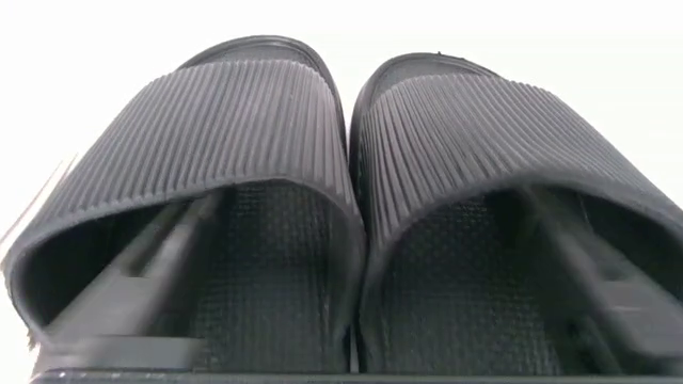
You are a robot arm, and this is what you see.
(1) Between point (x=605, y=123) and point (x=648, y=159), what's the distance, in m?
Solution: 0.048 m
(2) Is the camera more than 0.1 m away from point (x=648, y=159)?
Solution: yes
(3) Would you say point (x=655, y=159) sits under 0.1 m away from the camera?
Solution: no
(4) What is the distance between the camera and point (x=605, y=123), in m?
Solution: 0.208 m
